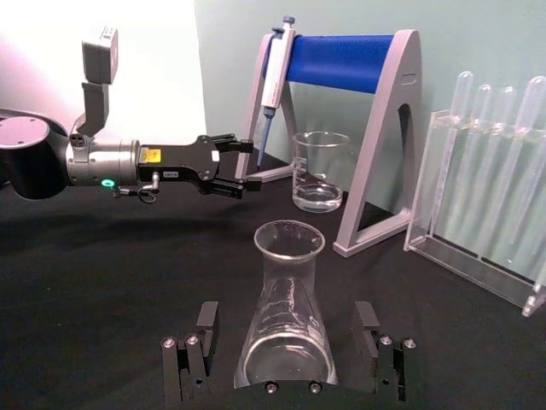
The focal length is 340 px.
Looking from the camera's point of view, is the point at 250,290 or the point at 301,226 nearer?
the point at 301,226

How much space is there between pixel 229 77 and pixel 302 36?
422 mm

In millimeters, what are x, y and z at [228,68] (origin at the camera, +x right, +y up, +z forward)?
(-113, 360, 884)

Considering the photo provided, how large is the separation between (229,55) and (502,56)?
64.3cm

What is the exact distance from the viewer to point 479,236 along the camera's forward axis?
1.446 feet

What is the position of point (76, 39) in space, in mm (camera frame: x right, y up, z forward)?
(-489, 416, 836)

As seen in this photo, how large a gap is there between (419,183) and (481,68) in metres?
0.150

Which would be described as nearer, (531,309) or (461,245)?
(531,309)

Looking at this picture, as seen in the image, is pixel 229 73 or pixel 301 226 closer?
pixel 301 226

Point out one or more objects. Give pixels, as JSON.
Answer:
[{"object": "flask", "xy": [286, 330]}]

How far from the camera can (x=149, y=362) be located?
29.7 centimetres

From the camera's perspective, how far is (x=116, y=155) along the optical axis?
0.381 m

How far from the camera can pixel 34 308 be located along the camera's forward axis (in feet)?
1.172

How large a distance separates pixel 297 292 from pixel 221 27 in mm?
832

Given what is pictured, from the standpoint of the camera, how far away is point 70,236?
489 mm

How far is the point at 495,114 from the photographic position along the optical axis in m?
0.344

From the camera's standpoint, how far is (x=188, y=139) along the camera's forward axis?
1092mm

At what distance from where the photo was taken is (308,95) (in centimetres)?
66.4
